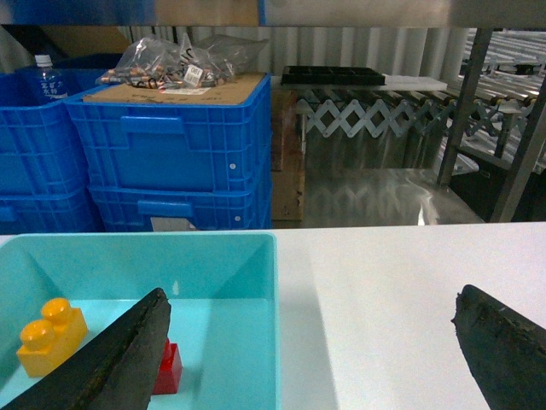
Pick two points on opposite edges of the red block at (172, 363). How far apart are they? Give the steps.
True size ≈ 4.7 cm
Endpoints: (164, 394), (177, 346)
Size in the image = √((177 − 164)² + (394 − 346)²) = 50 px
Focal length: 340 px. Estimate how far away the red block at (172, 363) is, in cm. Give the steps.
Distance = focal length × true size / size in the image = 340 × 4.7 / 50 = 32.0 cm
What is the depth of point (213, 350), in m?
0.385
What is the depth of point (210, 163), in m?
0.614
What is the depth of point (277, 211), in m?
1.137
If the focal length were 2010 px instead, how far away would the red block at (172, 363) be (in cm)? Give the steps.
Distance = focal length × true size / size in the image = 2010 × 4.7 / 50 = 188.9 cm
